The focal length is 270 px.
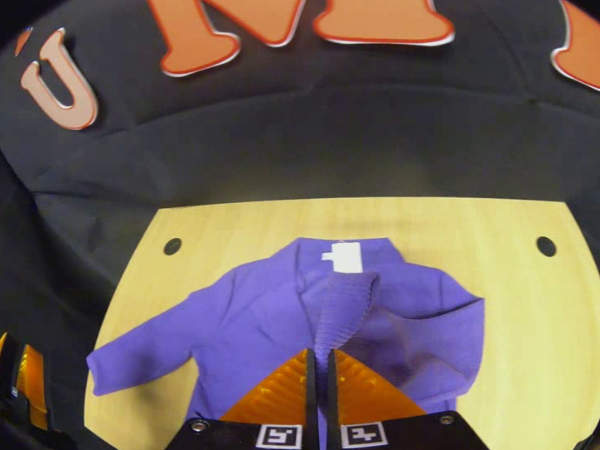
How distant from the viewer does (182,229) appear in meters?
0.626

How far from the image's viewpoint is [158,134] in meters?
0.406

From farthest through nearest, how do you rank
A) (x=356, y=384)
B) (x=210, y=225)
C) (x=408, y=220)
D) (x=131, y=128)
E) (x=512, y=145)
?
(x=210, y=225) → (x=408, y=220) → (x=131, y=128) → (x=512, y=145) → (x=356, y=384)

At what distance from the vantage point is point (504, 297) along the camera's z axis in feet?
1.110

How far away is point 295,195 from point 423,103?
0.350 m

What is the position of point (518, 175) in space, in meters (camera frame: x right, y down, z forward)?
(0.433, -0.126, 0.392)

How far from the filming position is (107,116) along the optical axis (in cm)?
35.0

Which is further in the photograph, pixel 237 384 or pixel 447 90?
pixel 237 384

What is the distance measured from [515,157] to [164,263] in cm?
77.2

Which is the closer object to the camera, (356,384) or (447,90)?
(356,384)

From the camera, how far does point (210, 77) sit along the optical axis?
0.299 metres

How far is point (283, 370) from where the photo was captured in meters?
0.110

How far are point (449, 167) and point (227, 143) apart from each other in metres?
0.399

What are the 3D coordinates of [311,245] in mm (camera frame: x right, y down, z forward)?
(21, 44, 493)

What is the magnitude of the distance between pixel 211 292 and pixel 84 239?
562 millimetres

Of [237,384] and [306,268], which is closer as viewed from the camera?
[237,384]

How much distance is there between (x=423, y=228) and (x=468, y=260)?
0.387 feet

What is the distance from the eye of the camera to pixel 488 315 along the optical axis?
0.325m

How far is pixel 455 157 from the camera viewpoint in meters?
0.395

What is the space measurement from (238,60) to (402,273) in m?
0.437

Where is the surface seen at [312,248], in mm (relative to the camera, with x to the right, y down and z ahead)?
(22, 48, 490)

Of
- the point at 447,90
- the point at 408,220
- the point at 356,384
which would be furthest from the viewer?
the point at 408,220

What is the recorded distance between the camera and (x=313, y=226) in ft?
1.788
